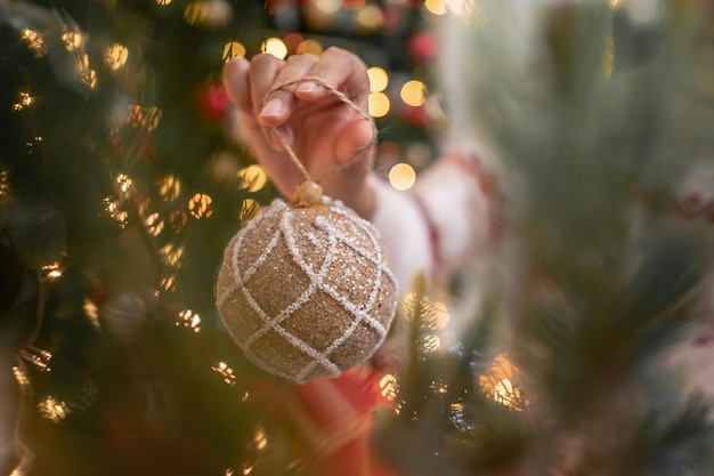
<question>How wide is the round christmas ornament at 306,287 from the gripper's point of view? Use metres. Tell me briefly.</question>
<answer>Probably around 0.077 m.</answer>
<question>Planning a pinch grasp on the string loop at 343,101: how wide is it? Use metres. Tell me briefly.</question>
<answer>Best guess: 0.047 m.</answer>
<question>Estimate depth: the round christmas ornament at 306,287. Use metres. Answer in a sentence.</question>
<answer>That's 0.406 m.</answer>
